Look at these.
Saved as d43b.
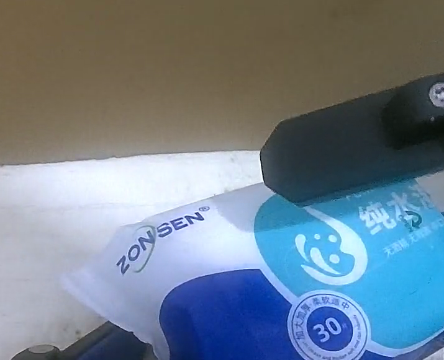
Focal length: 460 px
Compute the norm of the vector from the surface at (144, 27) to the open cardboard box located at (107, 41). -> Approximately 1.6 centimeters.
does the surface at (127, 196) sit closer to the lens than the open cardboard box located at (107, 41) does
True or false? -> false
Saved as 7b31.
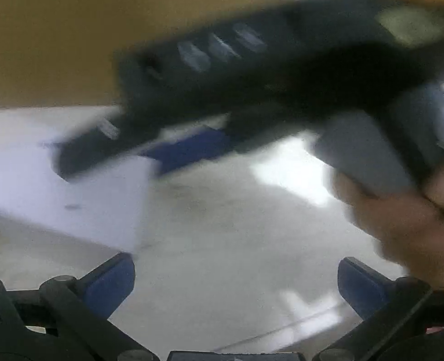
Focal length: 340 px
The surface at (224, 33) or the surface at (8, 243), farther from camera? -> Probably the surface at (8, 243).
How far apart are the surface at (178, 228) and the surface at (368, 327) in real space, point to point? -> They're about 21.1 centimeters apart.
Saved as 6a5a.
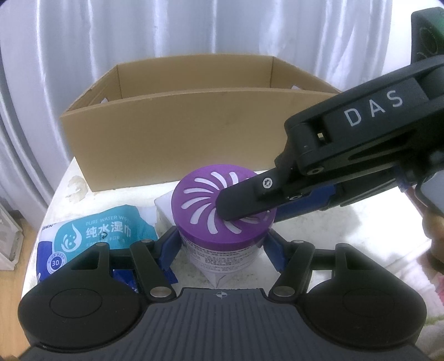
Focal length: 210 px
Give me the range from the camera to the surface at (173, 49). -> Around 44.7 centimeters.
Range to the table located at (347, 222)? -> About 21.5 centimeters from the camera.
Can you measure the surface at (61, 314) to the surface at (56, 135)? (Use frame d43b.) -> About 8.4 centimeters apart.
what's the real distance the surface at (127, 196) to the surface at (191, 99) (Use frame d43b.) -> About 5.2 centimeters, straight-line.
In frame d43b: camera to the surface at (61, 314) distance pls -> Roughly 16.6 centimeters.
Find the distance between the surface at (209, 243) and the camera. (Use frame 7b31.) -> That's 27.1 centimeters.
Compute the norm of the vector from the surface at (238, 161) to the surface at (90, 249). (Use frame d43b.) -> That's roughly 8.4 centimeters.
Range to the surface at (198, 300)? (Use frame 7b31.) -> I'd estimate 23.8 centimeters.
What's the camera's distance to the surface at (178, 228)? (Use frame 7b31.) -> 26.8 centimeters or so.
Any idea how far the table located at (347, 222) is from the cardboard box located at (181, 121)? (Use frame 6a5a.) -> Roughly 22.6 centimeters.
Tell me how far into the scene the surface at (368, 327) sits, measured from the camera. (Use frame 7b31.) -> The camera is 6.9 centimeters from the surface at (368, 327).
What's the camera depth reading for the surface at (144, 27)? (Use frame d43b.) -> It's 17.6 centimeters away.
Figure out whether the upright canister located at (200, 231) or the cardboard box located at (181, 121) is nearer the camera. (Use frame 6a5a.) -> Pretty sure it's the upright canister.
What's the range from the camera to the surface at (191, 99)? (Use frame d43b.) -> I'd say 21.1 centimeters.
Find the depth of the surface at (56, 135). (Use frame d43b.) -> 20.7 centimeters, roughly.
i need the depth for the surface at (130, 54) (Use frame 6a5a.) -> Around 41.9 centimeters.
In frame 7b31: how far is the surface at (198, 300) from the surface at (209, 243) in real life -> approx 5.0 centimeters
